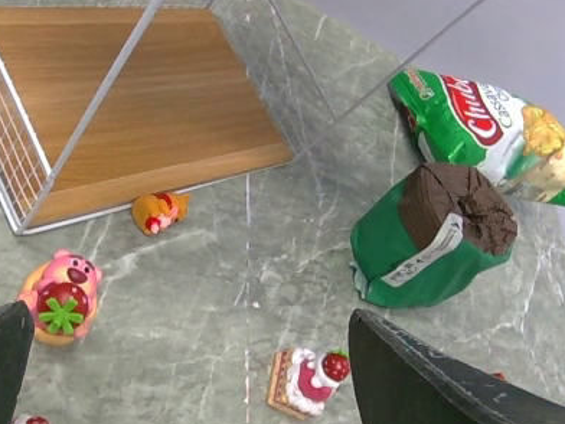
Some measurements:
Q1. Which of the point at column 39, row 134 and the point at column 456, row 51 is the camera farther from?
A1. the point at column 456, row 51

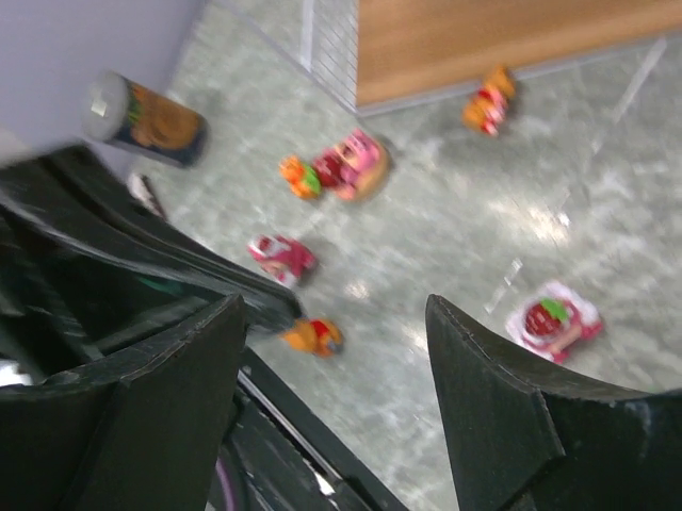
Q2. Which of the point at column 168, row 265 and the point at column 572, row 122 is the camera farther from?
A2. the point at column 572, row 122

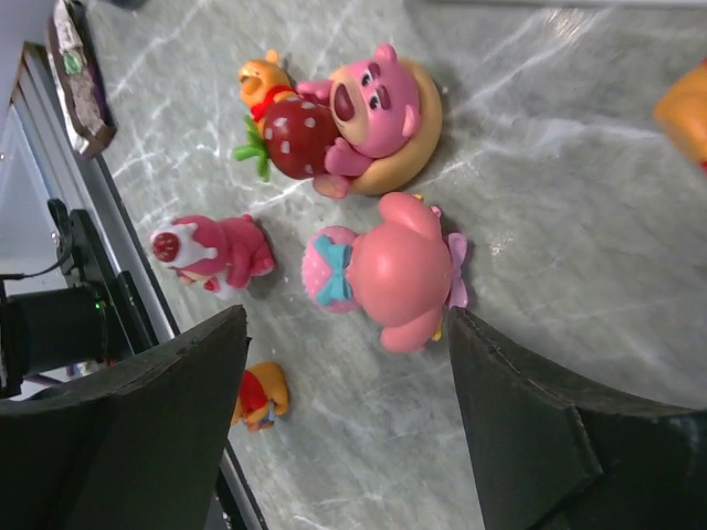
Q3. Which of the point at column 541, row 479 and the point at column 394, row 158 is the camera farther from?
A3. the point at column 394, row 158

